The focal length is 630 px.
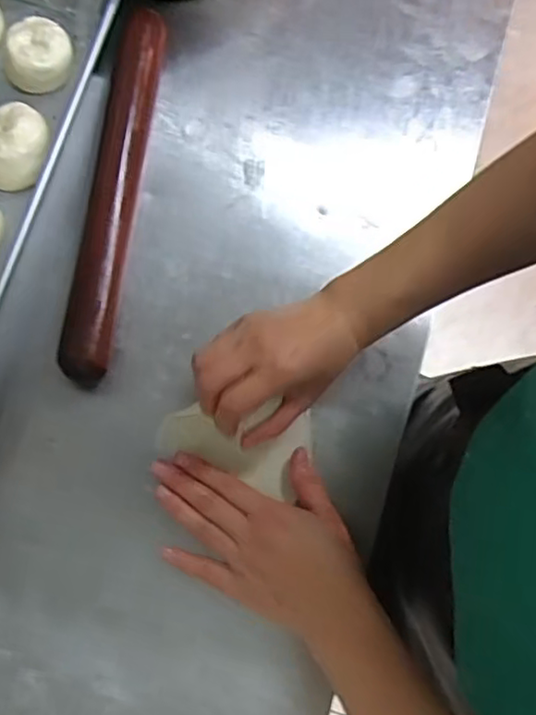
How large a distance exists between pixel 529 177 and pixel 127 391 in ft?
1.035

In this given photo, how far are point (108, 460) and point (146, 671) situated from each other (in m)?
0.158

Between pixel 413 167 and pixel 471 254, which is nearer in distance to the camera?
pixel 471 254

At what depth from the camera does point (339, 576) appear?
0.423 meters

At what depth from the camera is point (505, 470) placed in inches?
12.58

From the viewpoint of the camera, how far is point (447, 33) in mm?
617

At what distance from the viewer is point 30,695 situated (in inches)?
16.72

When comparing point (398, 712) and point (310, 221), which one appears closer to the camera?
point (398, 712)

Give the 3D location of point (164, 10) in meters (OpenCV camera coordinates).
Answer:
(-0.099, -0.319, 0.597)

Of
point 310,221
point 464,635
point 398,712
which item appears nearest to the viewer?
point 464,635

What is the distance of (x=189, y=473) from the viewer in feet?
1.534

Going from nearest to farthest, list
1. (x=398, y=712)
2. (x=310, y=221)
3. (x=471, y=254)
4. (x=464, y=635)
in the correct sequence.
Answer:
(x=464, y=635)
(x=398, y=712)
(x=471, y=254)
(x=310, y=221)

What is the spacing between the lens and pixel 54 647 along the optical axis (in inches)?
17.16

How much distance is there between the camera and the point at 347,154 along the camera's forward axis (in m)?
0.578

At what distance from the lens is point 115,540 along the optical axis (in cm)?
45.8

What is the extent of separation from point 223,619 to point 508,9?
0.610 meters

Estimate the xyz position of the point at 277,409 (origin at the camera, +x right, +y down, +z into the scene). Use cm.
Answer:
(0.6, 3.9, 45.1)

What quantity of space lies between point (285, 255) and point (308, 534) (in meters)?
0.235

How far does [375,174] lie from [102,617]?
43.3 centimetres

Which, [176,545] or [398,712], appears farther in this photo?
[176,545]

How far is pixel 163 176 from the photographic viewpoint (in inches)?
21.82

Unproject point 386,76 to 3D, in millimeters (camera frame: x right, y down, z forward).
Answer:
(106, -256, 604)

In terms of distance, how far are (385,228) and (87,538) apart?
0.357 meters
